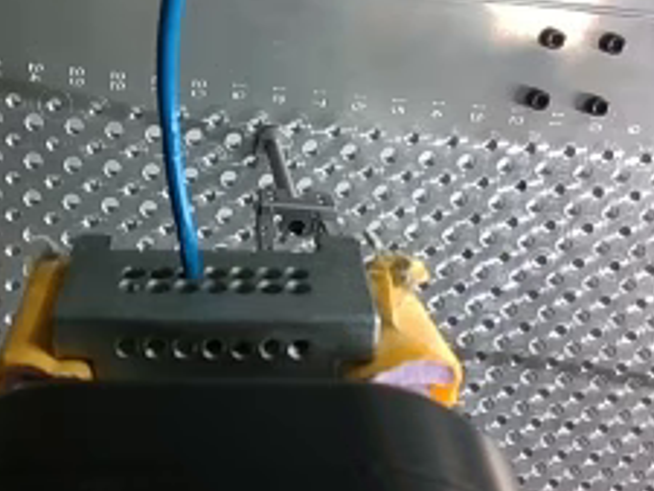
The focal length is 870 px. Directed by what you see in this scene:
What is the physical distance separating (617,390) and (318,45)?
0.266 m

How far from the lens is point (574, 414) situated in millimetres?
527

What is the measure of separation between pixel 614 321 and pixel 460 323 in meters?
0.086

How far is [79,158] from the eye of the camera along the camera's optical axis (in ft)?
1.407

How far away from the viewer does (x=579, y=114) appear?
458 mm

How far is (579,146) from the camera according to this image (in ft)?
1.523

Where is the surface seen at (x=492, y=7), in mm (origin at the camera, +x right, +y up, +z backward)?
(78, 114, -430)

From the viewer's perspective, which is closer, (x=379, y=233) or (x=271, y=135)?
(x=271, y=135)

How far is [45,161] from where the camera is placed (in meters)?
0.427

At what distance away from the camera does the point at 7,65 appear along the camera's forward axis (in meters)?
0.406

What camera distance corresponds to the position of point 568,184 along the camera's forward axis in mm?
471

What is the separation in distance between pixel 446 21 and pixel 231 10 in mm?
104

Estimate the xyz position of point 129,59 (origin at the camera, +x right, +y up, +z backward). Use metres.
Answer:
(-0.096, 0.091, -0.414)

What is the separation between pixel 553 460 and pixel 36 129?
0.353 m

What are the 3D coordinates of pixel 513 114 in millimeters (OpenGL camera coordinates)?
(92, 66, -453)

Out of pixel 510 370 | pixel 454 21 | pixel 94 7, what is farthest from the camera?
pixel 510 370

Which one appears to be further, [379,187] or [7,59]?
[379,187]

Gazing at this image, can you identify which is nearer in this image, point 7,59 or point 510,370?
point 7,59

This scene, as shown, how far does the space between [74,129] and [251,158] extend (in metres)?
0.091

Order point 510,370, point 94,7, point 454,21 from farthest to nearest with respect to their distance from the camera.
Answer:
point 510,370
point 454,21
point 94,7

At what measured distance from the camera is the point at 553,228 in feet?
1.575

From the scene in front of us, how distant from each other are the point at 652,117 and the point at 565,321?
11.7cm

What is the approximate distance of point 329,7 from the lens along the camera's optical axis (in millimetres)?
419
